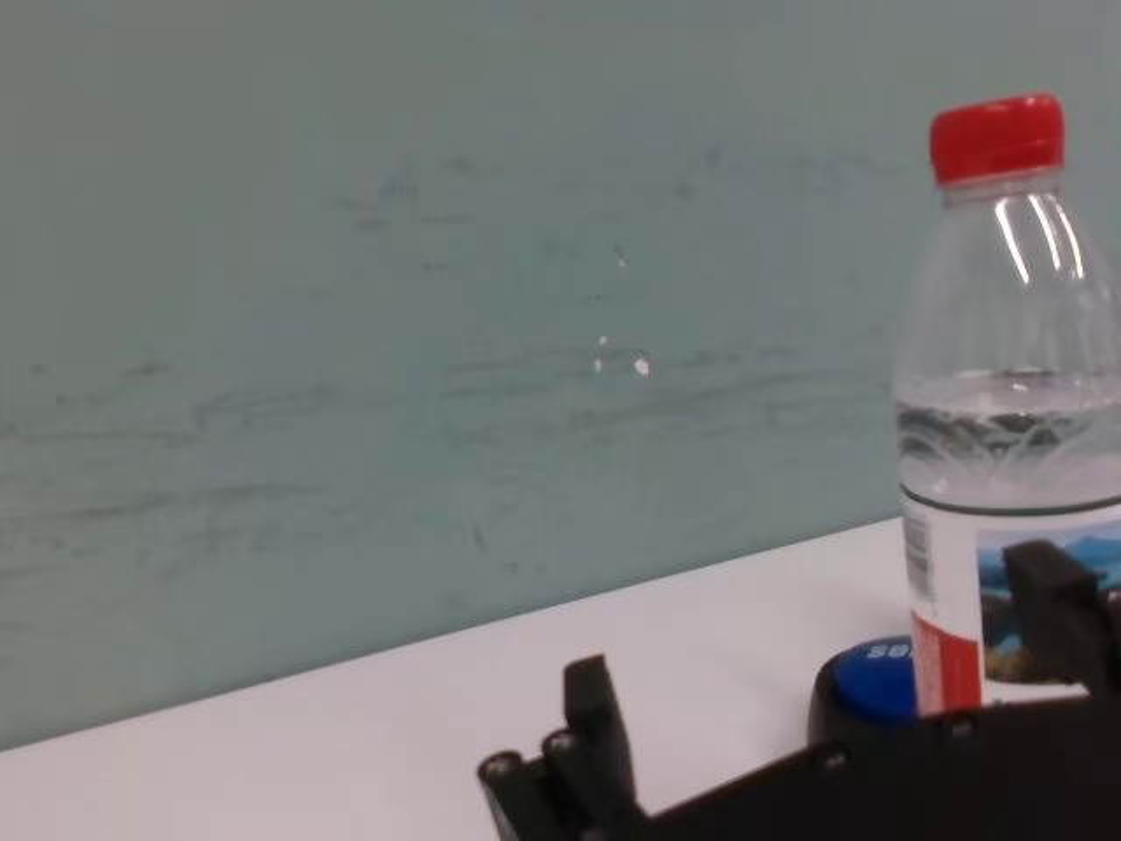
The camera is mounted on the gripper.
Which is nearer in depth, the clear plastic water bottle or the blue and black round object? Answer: the clear plastic water bottle
